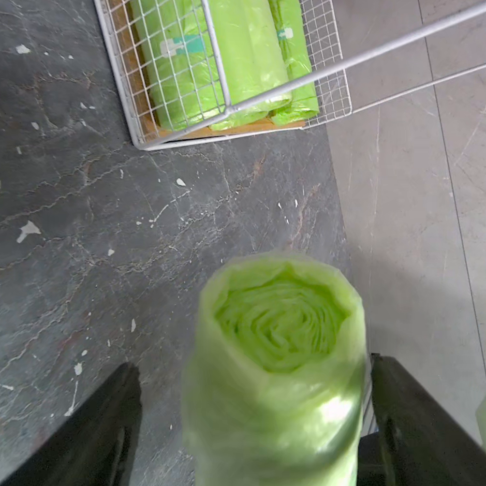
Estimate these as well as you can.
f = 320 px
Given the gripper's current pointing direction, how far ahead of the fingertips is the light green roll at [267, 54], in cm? 24.8cm
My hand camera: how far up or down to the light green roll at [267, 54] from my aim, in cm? Up by 6.5cm
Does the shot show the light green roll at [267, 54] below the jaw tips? No
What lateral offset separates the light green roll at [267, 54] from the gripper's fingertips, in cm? Right by 0.8cm
